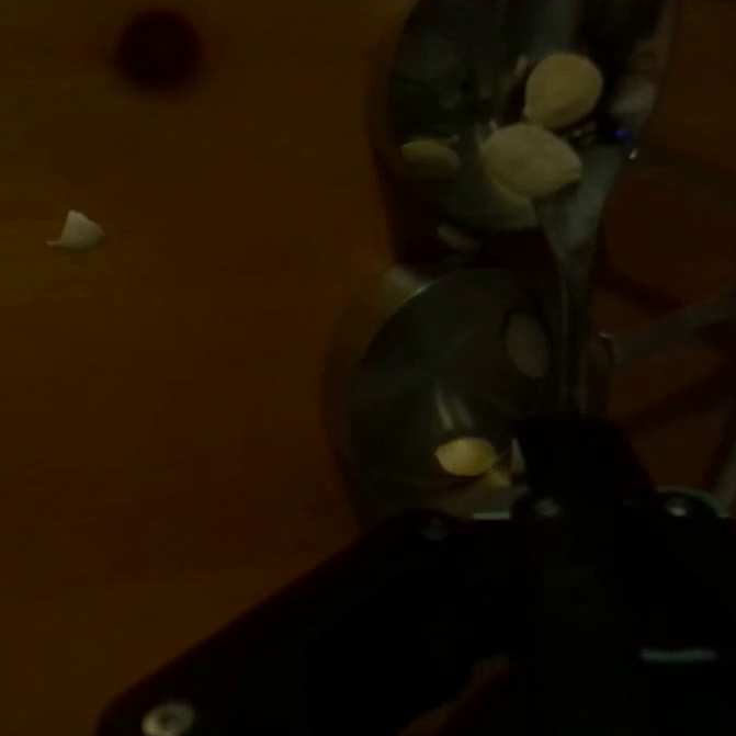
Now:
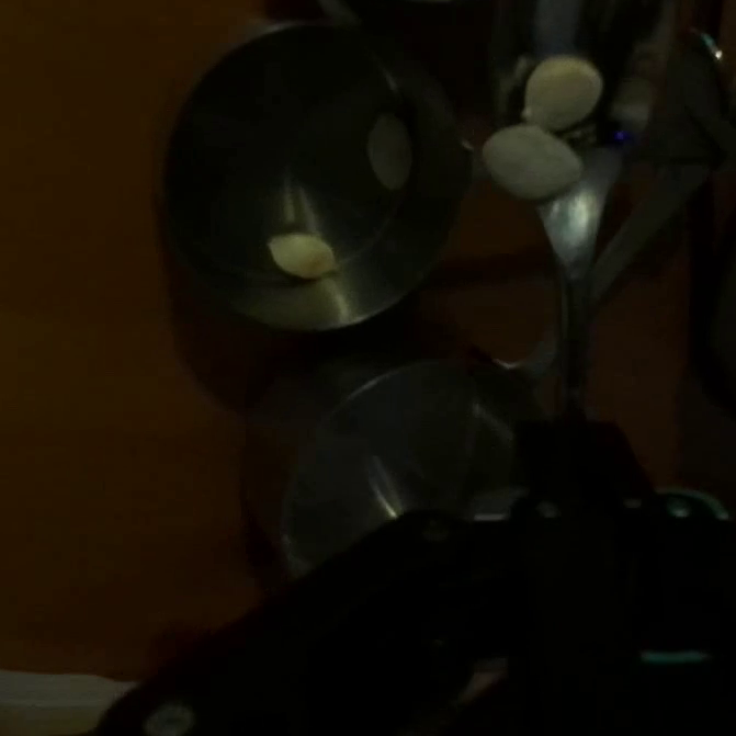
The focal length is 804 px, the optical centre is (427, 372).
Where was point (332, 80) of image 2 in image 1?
[465, 306]
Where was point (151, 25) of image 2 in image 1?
[301, 299]
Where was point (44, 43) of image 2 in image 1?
[217, 339]
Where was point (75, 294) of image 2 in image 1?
[272, 542]
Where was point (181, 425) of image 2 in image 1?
hidden
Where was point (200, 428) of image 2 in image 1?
hidden
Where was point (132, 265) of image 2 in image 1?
[316, 504]
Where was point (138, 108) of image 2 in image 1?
[301, 369]
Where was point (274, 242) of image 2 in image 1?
[439, 456]
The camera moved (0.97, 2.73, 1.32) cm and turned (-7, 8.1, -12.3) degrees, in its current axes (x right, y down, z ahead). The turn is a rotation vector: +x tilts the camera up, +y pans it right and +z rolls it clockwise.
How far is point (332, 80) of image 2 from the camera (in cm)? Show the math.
Same point in image 1: (465, 306)
Lens distortion: small
Corrected for the turn = (465, 306) rotated by (7, -8.1, 12.3) degrees = (376, 204)
Disparity in y = 204 - 80 = 124 px
Pixels from centre = 204 - 372 = -168 px
Depth = (focal length × move down - pixels from centre × move ahead) / disparity = (804 × 2.73 - (-168) × 1.32) / 124 = (2194.92 - (-221.76)) / 124 = 2416.68 / 124 = 19.5 cm
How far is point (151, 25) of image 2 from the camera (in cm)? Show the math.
Same point in image 1: (301, 299)
Lens distortion: small
Corrected for the turn = (301, 299) rotated by (7, -8.1, 12.3) degrees = (208, 156)
Disparity in y = 156 - 25 = 131 px
Pixels from centre = 156 - 372 = -216 px
Depth = (focal length × move down - pixels from centre × move ahead) / disparity = (804 × 2.73 - (-216) × 1.32) / 131 = (2194.92 - (-285.12)) / 131 = 2480.04 / 131 = 18.9 cm
